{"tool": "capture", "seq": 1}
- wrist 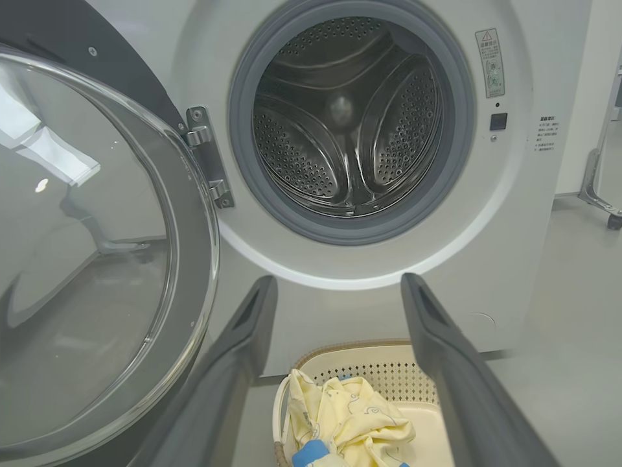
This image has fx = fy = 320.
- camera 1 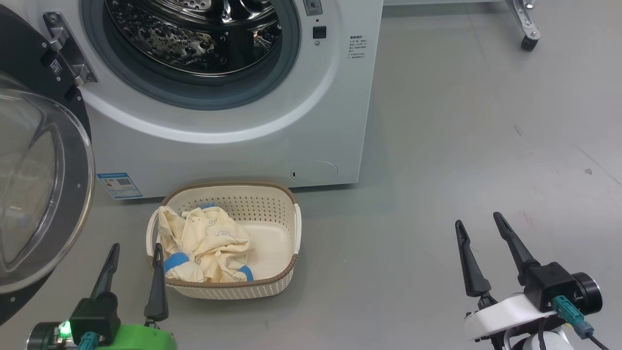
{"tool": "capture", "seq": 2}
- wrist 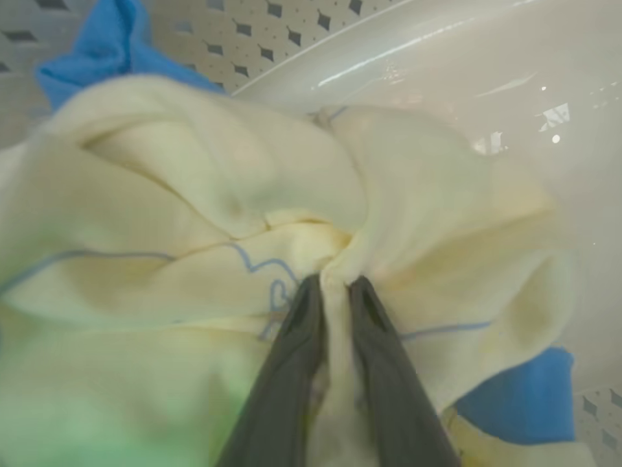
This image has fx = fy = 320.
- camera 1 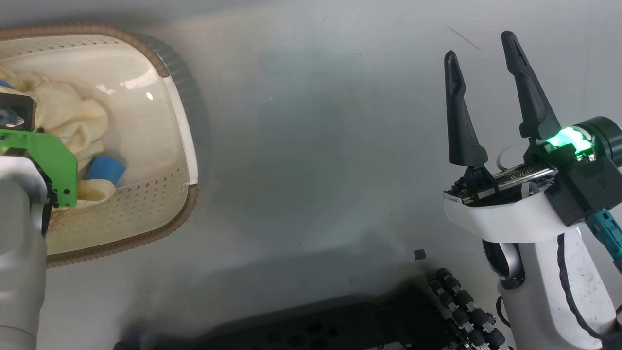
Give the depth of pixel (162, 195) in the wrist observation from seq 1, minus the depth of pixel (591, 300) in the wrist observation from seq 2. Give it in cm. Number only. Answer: 21.4
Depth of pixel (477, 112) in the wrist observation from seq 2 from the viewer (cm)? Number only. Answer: 11.8
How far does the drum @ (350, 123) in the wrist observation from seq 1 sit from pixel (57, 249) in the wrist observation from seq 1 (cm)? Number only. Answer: 64.4
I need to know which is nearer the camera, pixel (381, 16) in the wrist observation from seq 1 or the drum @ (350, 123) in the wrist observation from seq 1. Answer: pixel (381, 16) in the wrist observation from seq 1
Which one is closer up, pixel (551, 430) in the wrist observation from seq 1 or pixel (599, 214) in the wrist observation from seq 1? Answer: pixel (551, 430) in the wrist observation from seq 1
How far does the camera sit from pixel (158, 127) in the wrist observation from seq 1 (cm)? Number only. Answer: 28.2
